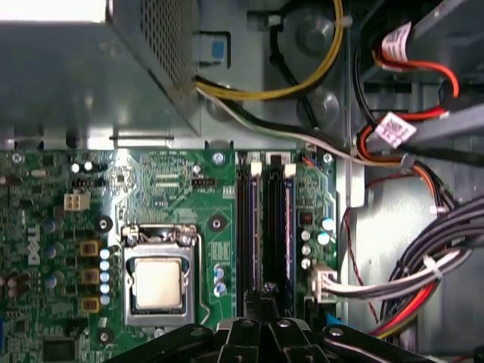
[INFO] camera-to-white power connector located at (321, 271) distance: 18.0 cm
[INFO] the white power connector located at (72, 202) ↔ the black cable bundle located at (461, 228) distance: 21.8 cm
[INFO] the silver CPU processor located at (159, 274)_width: 4.6 cm
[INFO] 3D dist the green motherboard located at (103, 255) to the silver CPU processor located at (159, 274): 3.7 cm
